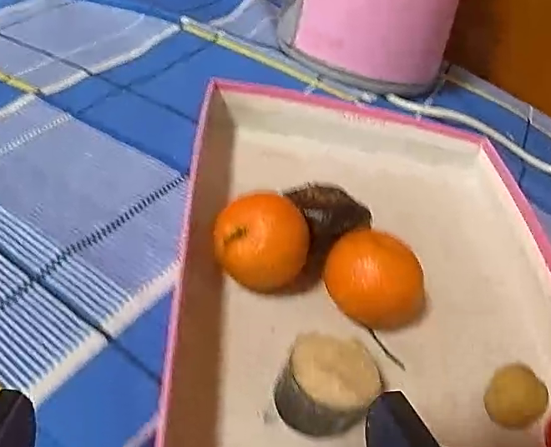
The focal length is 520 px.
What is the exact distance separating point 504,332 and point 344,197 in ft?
0.339

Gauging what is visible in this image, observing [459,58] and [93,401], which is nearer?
[93,401]

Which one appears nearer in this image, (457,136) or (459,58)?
(457,136)

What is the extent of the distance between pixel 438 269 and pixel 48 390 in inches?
7.46

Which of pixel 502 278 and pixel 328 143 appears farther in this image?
pixel 328 143

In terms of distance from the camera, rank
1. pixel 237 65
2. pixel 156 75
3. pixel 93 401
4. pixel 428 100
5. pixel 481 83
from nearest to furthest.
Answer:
pixel 93 401, pixel 156 75, pixel 237 65, pixel 428 100, pixel 481 83

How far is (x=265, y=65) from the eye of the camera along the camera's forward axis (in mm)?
385

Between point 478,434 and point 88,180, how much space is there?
217 millimetres

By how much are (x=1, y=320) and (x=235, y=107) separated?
0.185m

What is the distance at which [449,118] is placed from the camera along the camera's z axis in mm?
381

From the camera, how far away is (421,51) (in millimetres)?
378

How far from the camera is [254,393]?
0.176 m

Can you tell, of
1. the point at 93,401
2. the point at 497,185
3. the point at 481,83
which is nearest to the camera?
the point at 93,401

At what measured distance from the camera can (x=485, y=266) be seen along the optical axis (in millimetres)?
264

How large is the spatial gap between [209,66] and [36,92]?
0.128 metres

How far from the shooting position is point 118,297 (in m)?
0.195

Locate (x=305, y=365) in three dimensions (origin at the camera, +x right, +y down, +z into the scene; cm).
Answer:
(1.0, 4.6, 16.1)

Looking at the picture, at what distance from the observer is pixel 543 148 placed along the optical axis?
0.413 metres

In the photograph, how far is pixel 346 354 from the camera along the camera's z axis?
0.557 ft

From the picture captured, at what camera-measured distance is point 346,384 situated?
6.32 inches

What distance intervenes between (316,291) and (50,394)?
0.388 feet

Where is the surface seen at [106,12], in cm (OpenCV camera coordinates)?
(-15.0, -19.9, 42.9)

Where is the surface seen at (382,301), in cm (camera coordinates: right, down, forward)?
(4.2, 3.0, 19.5)
